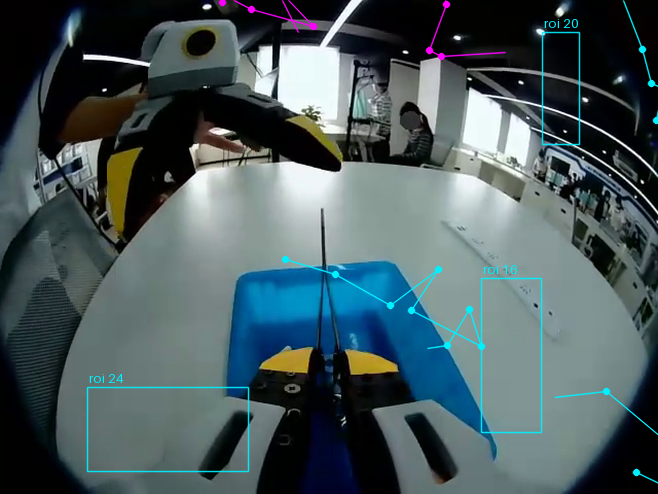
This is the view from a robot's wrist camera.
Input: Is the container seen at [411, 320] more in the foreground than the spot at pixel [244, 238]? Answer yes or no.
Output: Yes.
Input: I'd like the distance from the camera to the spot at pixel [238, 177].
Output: 525 mm.
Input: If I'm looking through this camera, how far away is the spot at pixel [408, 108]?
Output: 1589 mm.
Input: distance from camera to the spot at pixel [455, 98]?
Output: 2769 mm.
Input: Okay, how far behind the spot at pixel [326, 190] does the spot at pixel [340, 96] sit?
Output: 2651 mm.
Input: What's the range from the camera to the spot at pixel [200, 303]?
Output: 186 mm.
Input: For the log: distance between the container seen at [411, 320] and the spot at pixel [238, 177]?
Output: 553 mm.
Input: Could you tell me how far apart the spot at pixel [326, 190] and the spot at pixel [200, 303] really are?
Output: 344 mm.
